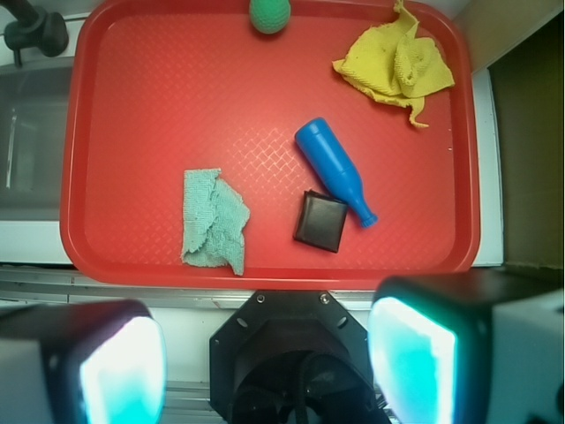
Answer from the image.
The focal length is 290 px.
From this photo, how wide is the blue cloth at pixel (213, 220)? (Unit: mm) 60 millimetres.
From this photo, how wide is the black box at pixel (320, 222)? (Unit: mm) 41 millimetres.
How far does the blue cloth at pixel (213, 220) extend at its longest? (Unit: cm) 9.2 centimetres.
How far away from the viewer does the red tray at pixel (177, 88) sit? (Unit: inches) 11.6 inches.
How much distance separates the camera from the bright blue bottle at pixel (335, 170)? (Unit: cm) 26.5 centimetres.
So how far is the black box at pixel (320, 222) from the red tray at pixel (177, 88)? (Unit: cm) 19.8 centimetres.
